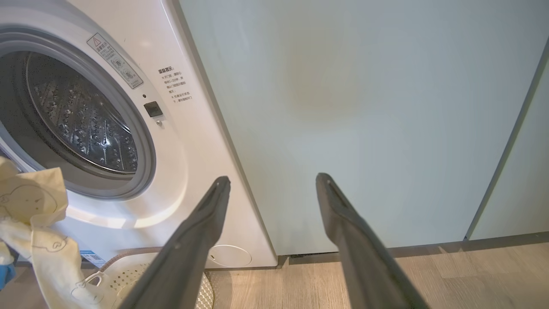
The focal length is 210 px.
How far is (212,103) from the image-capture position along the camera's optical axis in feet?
0.966

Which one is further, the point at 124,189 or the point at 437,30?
the point at 124,189

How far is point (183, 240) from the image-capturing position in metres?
0.068

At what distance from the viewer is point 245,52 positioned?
9.96 inches

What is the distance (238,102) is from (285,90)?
6.7 cm

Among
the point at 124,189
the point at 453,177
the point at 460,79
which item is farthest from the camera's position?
the point at 124,189

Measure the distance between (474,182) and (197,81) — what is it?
479 mm

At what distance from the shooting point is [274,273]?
0.554 metres

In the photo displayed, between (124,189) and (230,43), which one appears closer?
(230,43)

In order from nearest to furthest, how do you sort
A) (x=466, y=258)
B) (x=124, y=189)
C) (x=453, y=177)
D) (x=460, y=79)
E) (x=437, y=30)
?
(x=437, y=30) < (x=460, y=79) < (x=453, y=177) < (x=124, y=189) < (x=466, y=258)

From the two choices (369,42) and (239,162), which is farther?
(239,162)

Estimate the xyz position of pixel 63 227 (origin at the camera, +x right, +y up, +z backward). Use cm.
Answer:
(-55.1, -18.6, -51.0)

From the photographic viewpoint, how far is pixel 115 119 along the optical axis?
1.236 ft

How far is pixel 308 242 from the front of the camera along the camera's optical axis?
0.467 metres

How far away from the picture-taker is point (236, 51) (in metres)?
0.253

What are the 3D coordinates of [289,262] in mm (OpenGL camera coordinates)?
(38, -293, -567)

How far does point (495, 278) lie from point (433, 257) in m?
0.122

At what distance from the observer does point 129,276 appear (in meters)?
0.551

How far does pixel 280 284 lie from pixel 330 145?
0.409 m

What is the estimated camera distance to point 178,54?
25.8 centimetres

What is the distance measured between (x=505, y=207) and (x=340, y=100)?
0.410 meters

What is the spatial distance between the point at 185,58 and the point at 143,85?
0.094 meters

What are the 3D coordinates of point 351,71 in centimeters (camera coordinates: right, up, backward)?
(9.6, 10.5, -25.9)
